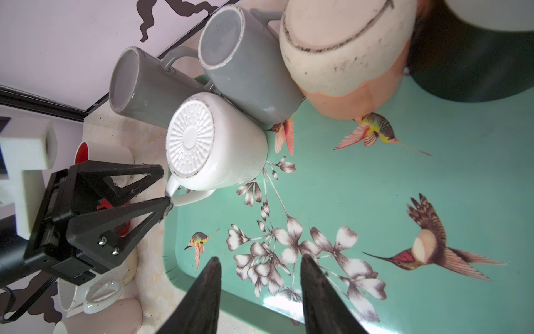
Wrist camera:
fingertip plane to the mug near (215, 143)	4 inches.
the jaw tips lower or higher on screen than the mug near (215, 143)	Lower.
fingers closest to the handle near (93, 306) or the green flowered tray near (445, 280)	The green flowered tray.
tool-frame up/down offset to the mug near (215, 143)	1 inch up.
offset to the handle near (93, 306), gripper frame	It's 10 inches to the left, 9 inches down and 4 inches forward in the gripper's frame.
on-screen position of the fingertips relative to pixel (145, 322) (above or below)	Above.
